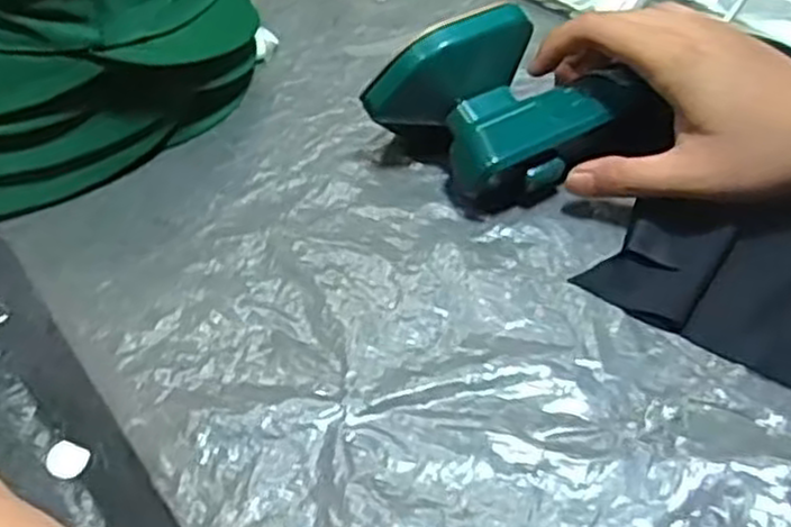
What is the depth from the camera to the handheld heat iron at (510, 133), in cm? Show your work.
Opposite edges: (359, 98), (672, 141)
Physical size parallel to the image plane: about 16.6 cm
Size in pixels = sqrt((672 - 359)^2 + (141 - 98)^2) = 316 px
Focal length: about 860 px
Distance from the camera = focal length * physical size / size in pixels = 860 * 16.6 / 316 = 45.2 cm
